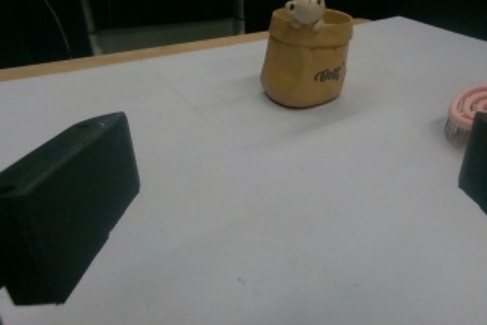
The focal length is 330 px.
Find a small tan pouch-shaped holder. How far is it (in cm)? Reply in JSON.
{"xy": [302, 72], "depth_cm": 29.0}
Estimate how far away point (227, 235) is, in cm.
18.2
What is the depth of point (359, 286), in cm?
16.1
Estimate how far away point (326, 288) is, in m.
0.159
